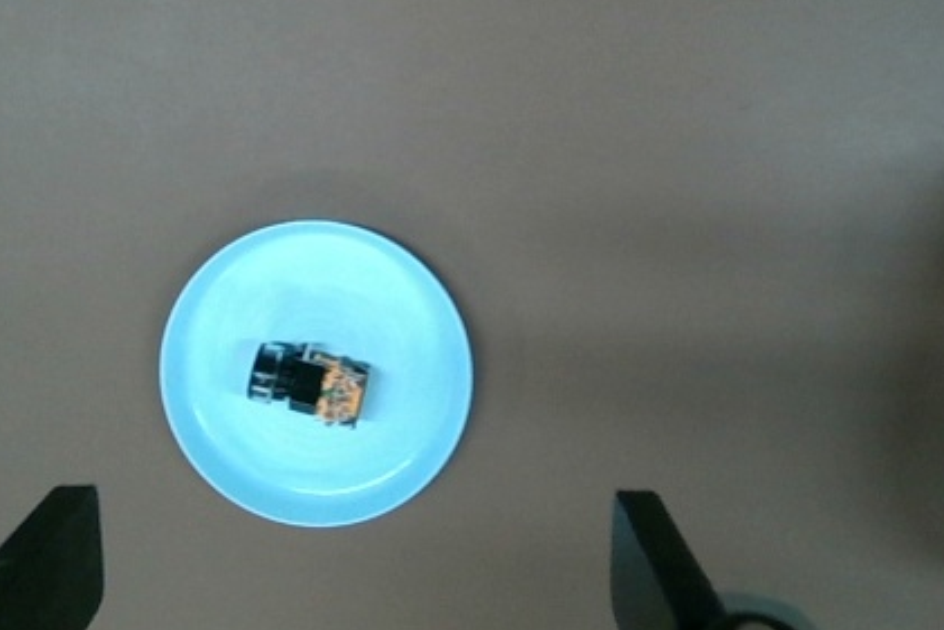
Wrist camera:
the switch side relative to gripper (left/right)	left
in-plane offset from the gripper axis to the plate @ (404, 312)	0.6 centimeters to the right and 3.2 centimeters down
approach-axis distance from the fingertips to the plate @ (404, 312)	36.0 centimeters
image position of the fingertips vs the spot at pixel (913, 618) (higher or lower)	higher
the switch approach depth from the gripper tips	33.5 centimeters
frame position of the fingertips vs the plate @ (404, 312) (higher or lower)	lower
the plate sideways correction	0.6 centimeters to the right
